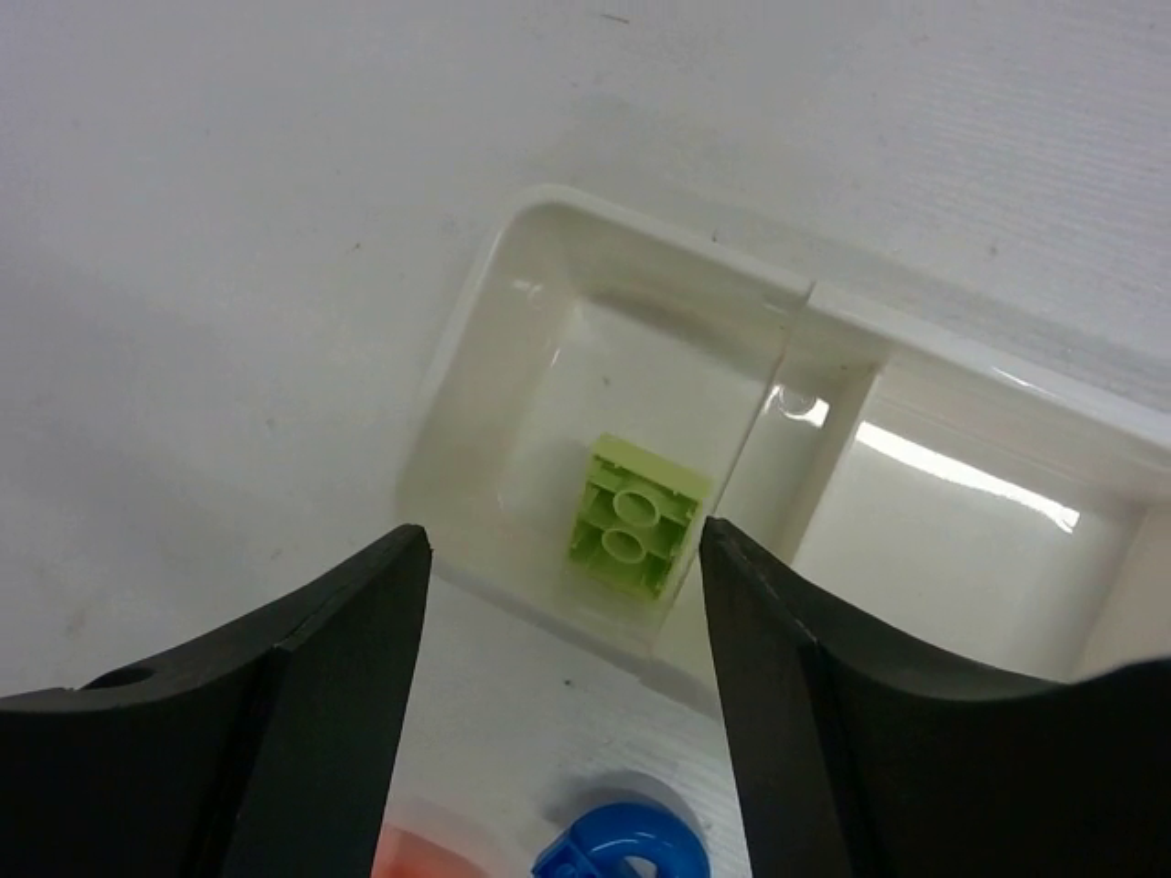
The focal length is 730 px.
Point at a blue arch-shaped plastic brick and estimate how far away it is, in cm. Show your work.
Pixel: (612, 833)
Edges: (557, 840), (698, 840)
Apparent size = 698 − 557 = 141 px
Real size ≈ 4.2 cm
Depth = focal length × real size ÷ apparent size = 730 × 4.2 ÷ 141 = 21.7 cm
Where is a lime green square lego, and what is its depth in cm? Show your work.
Pixel: (641, 503)
Edges: (583, 497), (685, 543)
Apparent size = √((685 − 583)² + (543 − 497)²) = 112 px
Real size ≈ 3.0 cm
Depth = focal length × real size ÷ apparent size = 730 × 3.0 ÷ 112 = 19.6 cm
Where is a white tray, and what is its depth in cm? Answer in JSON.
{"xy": [974, 494], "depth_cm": 20.6}
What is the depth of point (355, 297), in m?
0.248
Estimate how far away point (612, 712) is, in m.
0.227
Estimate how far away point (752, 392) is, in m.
0.221
